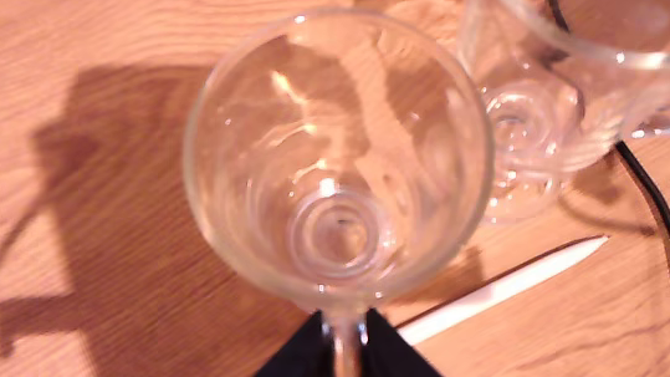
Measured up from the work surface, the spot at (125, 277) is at 0 millimeters.
